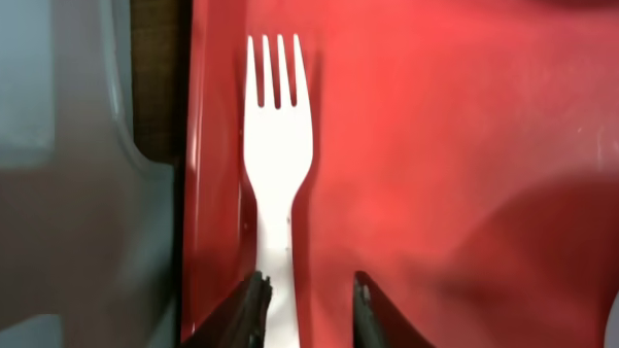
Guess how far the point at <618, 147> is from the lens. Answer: 4.4 inches
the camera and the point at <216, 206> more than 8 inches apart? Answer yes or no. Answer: no
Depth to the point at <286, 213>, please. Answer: 4.6 inches
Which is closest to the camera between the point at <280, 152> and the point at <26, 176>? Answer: the point at <26, 176>
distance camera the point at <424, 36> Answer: 4.7 inches
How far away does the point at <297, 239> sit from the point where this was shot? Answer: 5.0 inches
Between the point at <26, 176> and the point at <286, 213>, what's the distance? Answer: 2.9 inches
